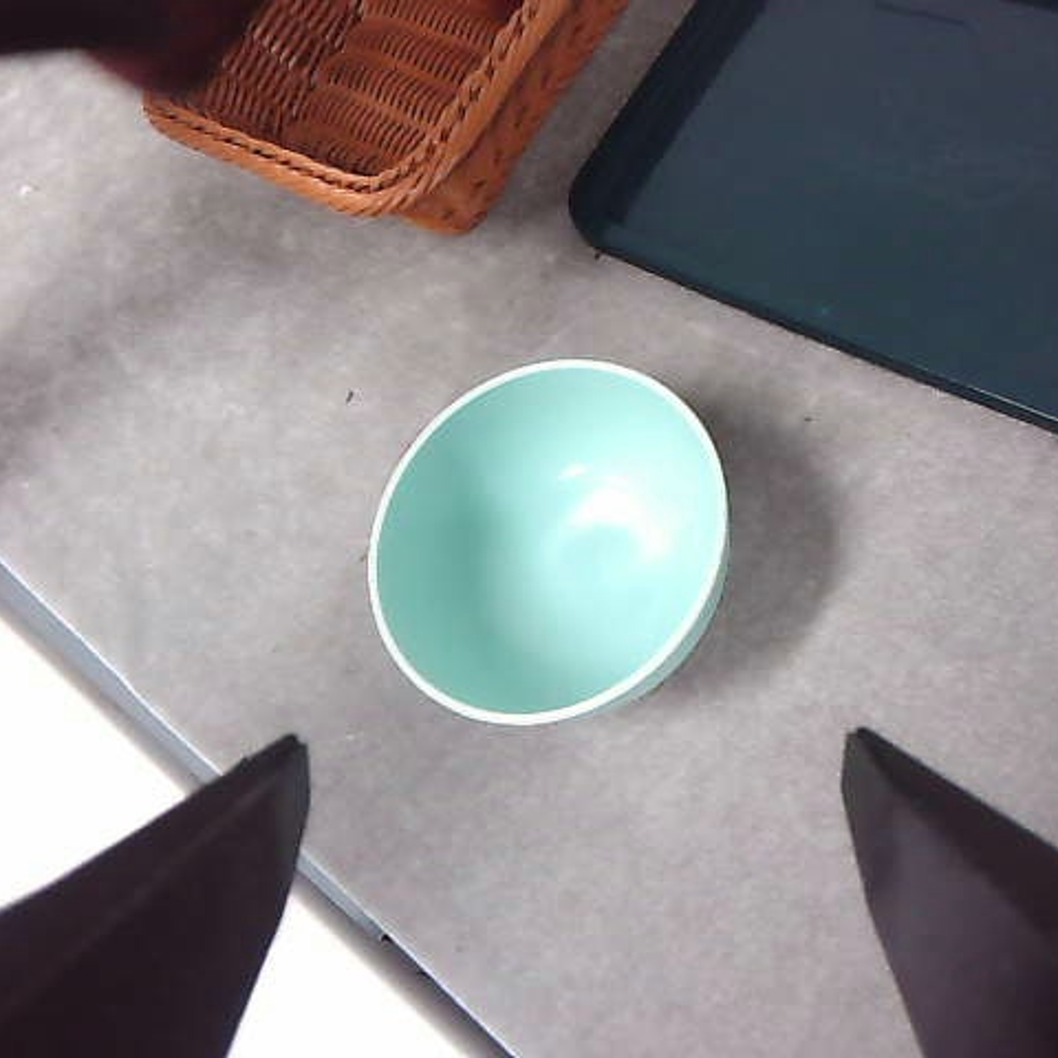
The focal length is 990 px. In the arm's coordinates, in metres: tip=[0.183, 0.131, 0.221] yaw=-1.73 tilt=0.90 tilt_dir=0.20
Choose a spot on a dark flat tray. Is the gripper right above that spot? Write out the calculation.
Dark flat tray: pixel (957, 199)
Spot straight below the gripper: (846, 908)
Offset right in the image ≈ 0.065 m
Offset up in the image ≈ 0.230 m
Image right, in the arm's axes = (cos(yaw), sin(yaw)) = (cos(-1.73), sin(-1.73)) = (-0.159, -0.987)
Image up, in the arm's axes = (-sin(yaw), cos(yaw)) = (0.987, -0.159)
Move = offset right · image right + offset up · image up = 0.065 · (-0.159, -0.987) + 0.230 · (0.987, -0.159) = (0.217, -0.101) m
New position = tip + move = (0.183, 0.131) + (0.217, -0.101) = (0.400, 0.030) m
Length of the move = √(0.217² + (-0.101)²) = 0.239 m
Lined up (within 0.02 m)? 0.239 ≥ 0.02, so no
